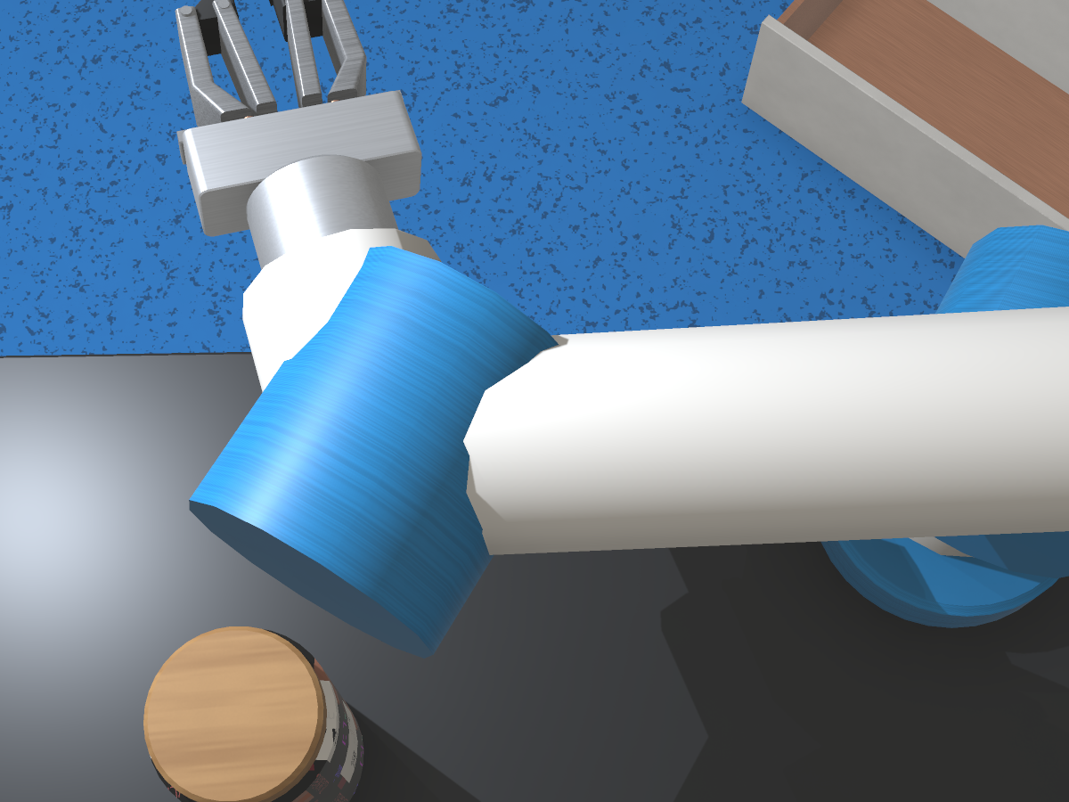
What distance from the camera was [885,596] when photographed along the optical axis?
2.453ft

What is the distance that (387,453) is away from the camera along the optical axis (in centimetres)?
50.7

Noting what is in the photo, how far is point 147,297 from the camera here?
5.383 ft

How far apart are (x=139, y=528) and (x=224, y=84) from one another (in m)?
1.039

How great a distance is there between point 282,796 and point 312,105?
270mm

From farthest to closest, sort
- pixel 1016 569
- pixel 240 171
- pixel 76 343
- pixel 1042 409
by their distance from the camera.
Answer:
1. pixel 76 343
2. pixel 1016 569
3. pixel 240 171
4. pixel 1042 409

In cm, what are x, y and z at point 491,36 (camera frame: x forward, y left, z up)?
(174.8, 4.8, 40.1)

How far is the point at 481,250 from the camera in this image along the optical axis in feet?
5.450

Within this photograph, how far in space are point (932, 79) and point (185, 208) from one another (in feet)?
2.671

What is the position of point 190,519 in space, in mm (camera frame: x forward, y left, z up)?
(783, 170, -59)

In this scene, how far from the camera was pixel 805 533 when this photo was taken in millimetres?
525

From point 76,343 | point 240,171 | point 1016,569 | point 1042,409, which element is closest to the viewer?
point 1042,409

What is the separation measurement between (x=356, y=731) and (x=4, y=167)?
1.158 meters

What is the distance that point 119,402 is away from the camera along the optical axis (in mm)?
803

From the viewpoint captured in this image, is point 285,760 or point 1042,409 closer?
point 1042,409

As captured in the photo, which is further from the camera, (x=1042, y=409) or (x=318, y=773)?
(x=318, y=773)

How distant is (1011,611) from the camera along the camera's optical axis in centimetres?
75.4

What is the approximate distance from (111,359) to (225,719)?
0.265 meters

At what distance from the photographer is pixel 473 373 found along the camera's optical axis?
20.47 inches

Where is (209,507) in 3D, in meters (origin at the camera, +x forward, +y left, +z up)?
(0.518, 0.106, -0.035)

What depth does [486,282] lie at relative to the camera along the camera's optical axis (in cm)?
164.9

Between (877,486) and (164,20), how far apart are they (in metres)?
1.420
